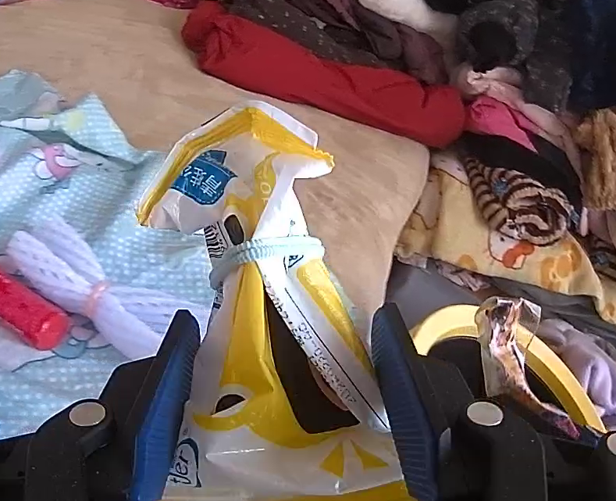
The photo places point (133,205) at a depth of 14.4 inches.
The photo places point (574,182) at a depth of 31.9 inches.
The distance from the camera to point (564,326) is 32.7 inches.
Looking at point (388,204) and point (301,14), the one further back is point (301,14).
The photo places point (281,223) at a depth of 4.1 inches.
